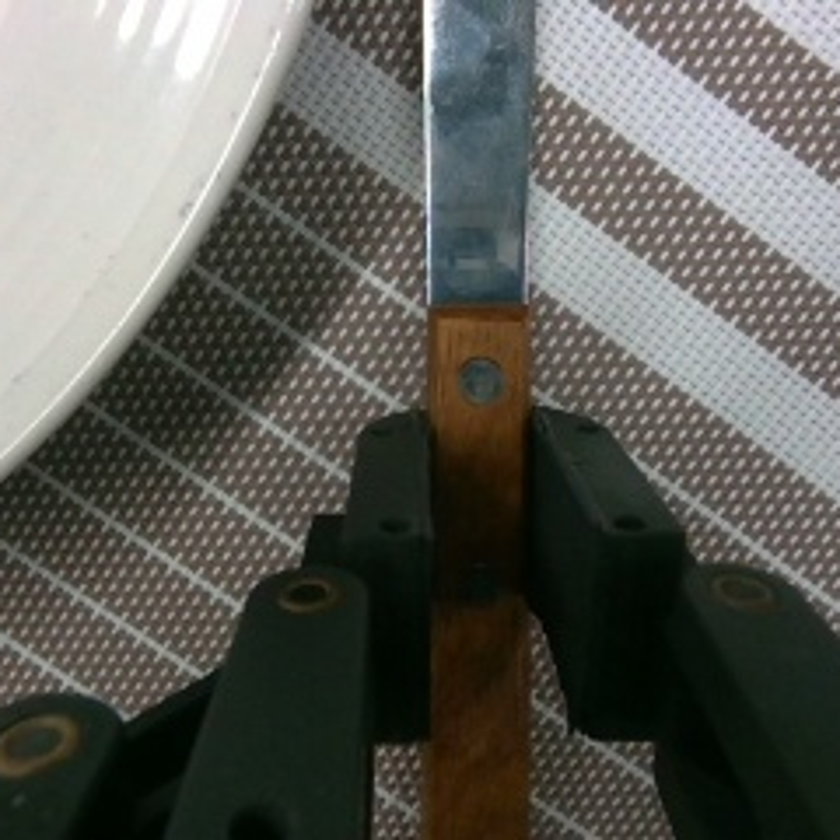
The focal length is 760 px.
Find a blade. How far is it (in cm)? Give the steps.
Pixel: (484, 250)
Edges: (428, 152), (526, 152)
Size in the image = 526 - 428 = 98 px
Actual size: about 1.2 cm
Depth = focal length * actual size / size in the image = 760 * 1.2 / 98 = 9.3 cm
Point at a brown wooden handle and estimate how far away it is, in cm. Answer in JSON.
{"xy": [474, 796], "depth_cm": 9.4}
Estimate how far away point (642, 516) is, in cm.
7.2
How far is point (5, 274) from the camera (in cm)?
8.1
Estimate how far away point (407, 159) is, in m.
0.102
